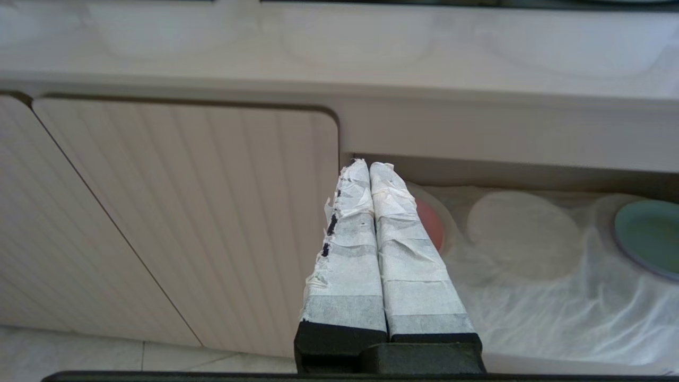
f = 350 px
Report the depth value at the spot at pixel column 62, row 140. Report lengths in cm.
47.4 cm
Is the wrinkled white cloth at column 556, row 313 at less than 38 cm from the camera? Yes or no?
no
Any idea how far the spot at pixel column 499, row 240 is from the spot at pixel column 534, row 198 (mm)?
166 mm
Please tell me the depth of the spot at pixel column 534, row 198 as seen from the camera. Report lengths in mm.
836 mm
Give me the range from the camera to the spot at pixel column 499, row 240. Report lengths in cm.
76.3 cm
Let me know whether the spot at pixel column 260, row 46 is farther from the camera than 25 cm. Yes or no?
yes
